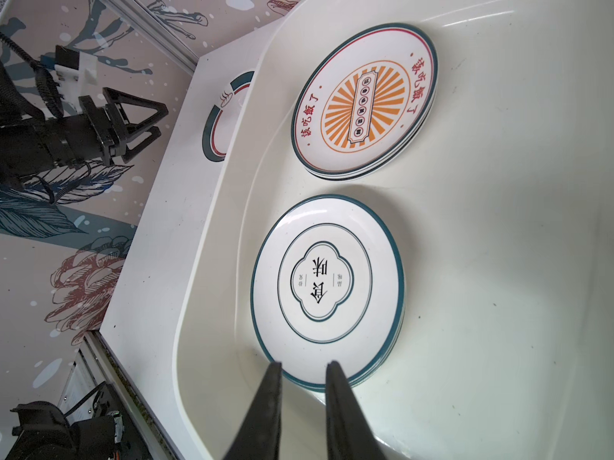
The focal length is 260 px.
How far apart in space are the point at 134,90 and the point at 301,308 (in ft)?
2.297

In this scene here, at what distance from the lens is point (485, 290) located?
8.19 inches

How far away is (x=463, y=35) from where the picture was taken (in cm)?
27.1

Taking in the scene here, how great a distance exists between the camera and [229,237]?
31.9cm

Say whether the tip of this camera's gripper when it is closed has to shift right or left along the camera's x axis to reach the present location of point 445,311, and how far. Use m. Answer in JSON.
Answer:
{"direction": "right", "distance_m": 0.119}

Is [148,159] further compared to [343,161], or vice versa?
[148,159]

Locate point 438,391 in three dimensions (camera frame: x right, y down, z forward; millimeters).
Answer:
(104, 120, 209)

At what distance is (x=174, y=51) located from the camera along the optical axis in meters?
0.686

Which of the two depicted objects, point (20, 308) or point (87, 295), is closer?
point (20, 308)

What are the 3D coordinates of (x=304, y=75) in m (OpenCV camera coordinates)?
(-0.004, -0.204, 0.360)

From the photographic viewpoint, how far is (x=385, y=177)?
0.283m

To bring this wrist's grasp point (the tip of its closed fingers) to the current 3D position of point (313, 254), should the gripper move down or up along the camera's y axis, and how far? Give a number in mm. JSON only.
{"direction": "up", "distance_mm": 23}

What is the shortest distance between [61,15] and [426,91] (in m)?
0.754

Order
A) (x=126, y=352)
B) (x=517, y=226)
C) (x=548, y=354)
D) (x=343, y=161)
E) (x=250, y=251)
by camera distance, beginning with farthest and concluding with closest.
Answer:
(x=126, y=352)
(x=250, y=251)
(x=343, y=161)
(x=517, y=226)
(x=548, y=354)

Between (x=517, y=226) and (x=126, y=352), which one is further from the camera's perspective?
(x=126, y=352)

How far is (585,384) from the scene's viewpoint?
165 mm

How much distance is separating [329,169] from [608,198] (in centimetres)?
22.4

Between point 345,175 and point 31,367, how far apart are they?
0.811 metres

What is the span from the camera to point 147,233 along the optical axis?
23.30 inches

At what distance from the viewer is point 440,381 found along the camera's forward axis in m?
0.210

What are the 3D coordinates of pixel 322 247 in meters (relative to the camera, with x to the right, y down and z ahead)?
(0.018, 0.019, 0.295)

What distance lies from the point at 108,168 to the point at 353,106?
2.090 ft

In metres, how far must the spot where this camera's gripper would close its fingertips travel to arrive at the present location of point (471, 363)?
0.173

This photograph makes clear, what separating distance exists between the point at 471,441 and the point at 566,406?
0.064 m

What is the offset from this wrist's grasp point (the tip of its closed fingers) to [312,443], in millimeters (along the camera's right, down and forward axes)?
(7, 139, 151)

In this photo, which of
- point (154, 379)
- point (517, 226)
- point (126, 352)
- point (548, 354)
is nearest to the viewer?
point (548, 354)

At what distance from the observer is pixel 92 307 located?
65.2cm
